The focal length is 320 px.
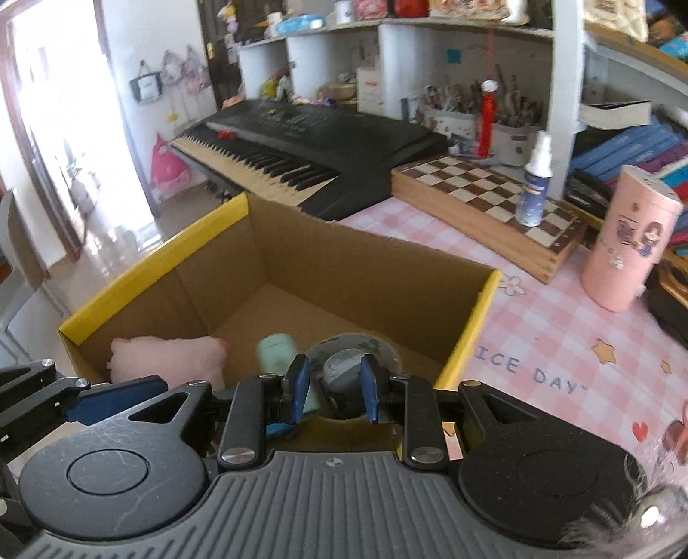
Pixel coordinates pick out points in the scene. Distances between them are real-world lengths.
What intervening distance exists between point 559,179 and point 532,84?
1.081ft

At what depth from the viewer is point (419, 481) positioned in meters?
0.05

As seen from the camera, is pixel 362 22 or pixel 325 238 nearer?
pixel 325 238

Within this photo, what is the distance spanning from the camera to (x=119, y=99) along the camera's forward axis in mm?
1573

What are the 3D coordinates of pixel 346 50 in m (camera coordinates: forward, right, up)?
(0.866, 0.050, 0.787)

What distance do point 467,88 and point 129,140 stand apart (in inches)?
86.47

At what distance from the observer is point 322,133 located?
634 mm

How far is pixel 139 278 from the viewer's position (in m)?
0.23

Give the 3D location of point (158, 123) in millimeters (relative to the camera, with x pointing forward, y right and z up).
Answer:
(1842, -1234, 1154)

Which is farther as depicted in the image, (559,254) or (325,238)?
(559,254)

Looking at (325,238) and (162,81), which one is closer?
(325,238)

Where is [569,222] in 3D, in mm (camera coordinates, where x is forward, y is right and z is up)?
(338, 319, 84)

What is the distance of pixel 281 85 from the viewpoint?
991 mm

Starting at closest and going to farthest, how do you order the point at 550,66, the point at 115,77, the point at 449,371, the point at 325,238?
1. the point at 449,371
2. the point at 325,238
3. the point at 550,66
4. the point at 115,77

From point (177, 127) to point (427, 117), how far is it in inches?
79.11

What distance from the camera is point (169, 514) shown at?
36mm

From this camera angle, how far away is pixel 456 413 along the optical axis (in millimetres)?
81

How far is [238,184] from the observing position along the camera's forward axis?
589mm

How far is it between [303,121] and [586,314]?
0.71 meters

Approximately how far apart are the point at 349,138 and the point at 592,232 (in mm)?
475

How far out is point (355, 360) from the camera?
20.7cm

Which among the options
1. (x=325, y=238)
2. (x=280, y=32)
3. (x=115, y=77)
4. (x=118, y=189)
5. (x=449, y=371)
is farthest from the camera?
(x=118, y=189)

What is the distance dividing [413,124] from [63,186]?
3.01 metres
